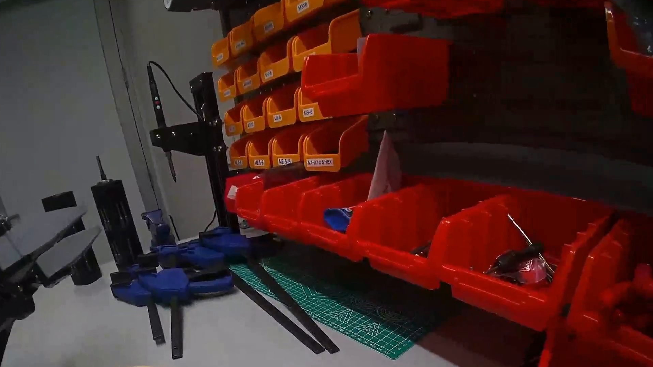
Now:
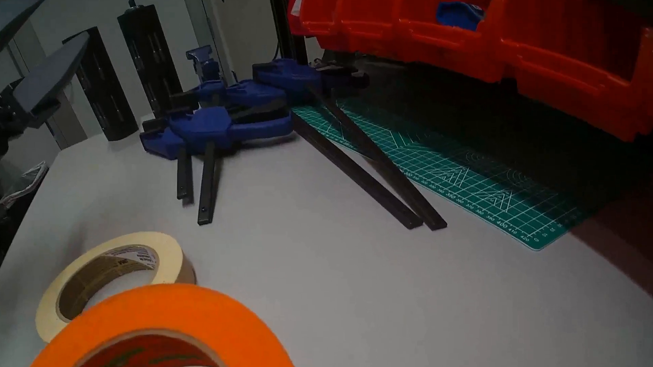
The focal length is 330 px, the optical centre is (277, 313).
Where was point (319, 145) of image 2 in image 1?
[252, 296]
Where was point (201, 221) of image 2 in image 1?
[174, 356]
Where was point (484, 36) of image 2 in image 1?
[348, 239]
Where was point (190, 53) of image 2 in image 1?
[145, 215]
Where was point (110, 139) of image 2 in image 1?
[77, 283]
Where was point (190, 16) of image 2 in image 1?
[133, 166]
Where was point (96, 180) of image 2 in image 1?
[73, 321]
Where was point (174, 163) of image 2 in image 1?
[143, 310]
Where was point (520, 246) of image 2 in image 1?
[384, 358]
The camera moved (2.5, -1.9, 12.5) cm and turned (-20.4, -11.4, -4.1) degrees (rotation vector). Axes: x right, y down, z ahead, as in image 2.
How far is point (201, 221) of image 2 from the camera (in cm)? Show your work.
Match in image 1: (174, 356)
Lens distortion: small
With the camera's turn undone = (174, 356) rotated by (20.4, 11.4, 4.1) degrees = (243, 232)
Disparity in x = 243 − 201 = 42 px
Pixels from centre = 243 − 277 = -34 px
Depth = (focal length × move right − pixels from centre × move ahead) / disparity = (330 × 2.5 − (-34) × 12.5) / 42 = (825 − (-425)) / 42 = 1250 / 42 = 29.8 cm
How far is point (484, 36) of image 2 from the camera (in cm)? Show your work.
Match in image 1: (348, 239)
Lens distortion: too large to triangulate
Depth ≈ 16.5 cm
